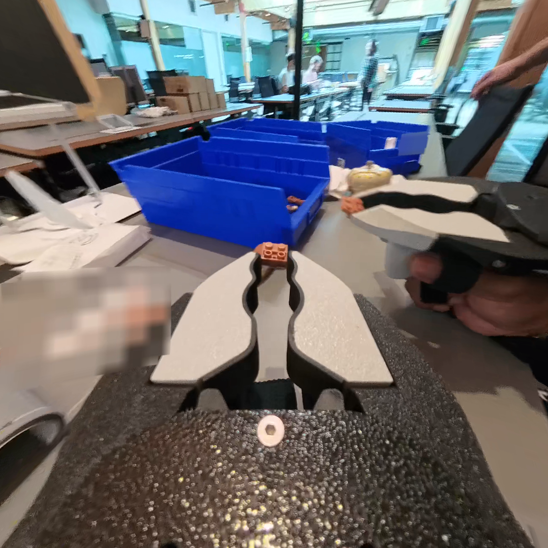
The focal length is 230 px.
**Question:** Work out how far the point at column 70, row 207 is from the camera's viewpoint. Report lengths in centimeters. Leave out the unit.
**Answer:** 44.9

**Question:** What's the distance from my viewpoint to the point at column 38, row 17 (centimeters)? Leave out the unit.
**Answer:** 35.1

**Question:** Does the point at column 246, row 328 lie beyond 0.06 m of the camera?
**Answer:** Yes

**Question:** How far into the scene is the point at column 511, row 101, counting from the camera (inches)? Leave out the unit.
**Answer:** 24.9

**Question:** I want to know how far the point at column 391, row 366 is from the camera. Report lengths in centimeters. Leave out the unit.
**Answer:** 6.7

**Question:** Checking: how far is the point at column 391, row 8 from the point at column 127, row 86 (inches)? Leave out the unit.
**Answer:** 221.9

